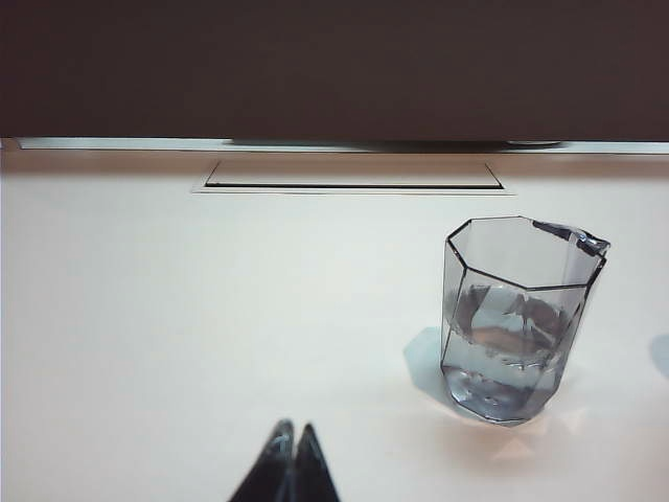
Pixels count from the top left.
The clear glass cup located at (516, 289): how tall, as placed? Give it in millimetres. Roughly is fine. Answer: About 104 mm.
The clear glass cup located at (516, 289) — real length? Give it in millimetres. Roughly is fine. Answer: About 123 mm.
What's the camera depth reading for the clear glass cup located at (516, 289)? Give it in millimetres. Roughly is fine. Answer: About 237 mm.
